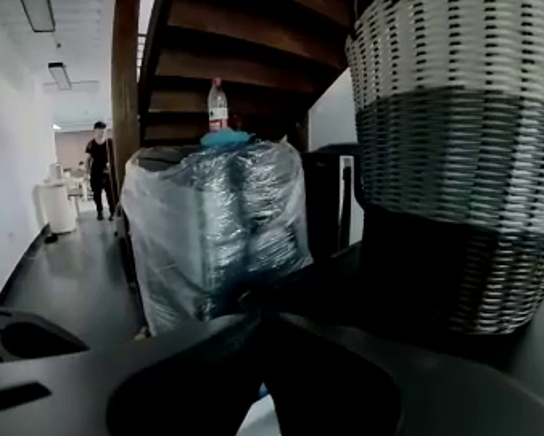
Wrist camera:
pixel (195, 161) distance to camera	0.604 m.
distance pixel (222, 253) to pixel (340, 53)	1.603 m.
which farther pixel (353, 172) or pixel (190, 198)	Pixel (353, 172).
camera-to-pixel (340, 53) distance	1.473 m.
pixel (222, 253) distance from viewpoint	0.690 m.
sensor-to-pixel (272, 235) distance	0.764 m.
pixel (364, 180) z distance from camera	0.390 m.
